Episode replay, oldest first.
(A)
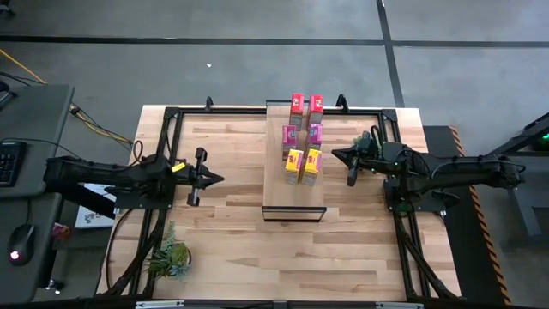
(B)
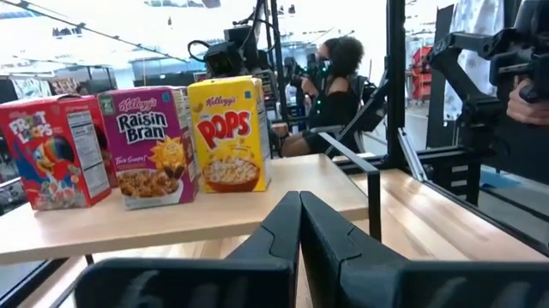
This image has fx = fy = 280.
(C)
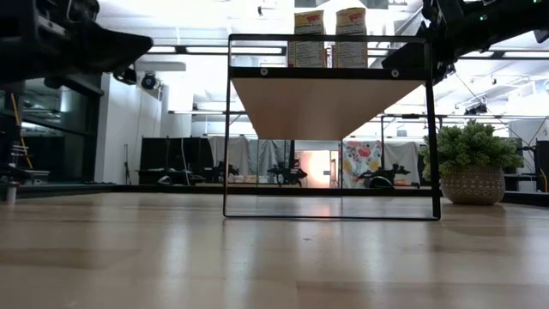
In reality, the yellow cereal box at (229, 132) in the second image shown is 78 millimeters wide.
